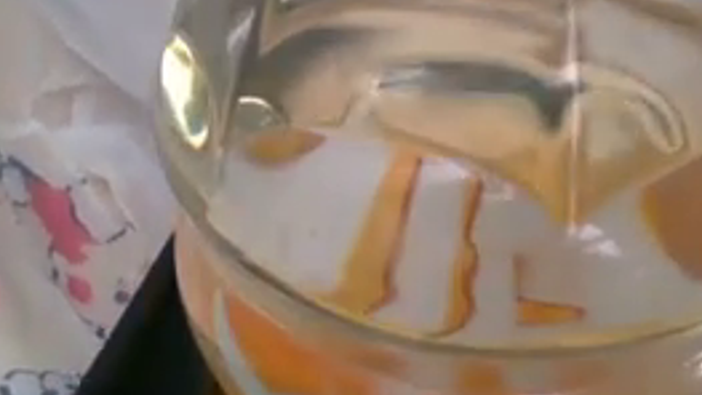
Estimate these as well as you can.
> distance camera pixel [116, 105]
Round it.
48 cm
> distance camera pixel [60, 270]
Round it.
39 cm
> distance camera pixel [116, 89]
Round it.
48 cm
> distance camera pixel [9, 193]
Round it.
40 cm
